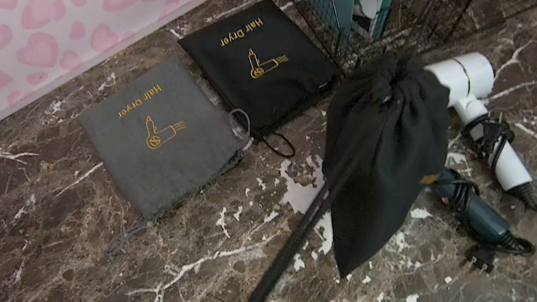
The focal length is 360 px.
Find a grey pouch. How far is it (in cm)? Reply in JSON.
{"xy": [161, 135], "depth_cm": 60.0}
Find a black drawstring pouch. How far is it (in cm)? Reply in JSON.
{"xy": [270, 74], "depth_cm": 62.8}
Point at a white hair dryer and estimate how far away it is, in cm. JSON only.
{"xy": [465, 74], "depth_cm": 51.6}
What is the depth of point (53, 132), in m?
0.639
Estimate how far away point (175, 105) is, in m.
0.623
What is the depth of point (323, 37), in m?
0.664
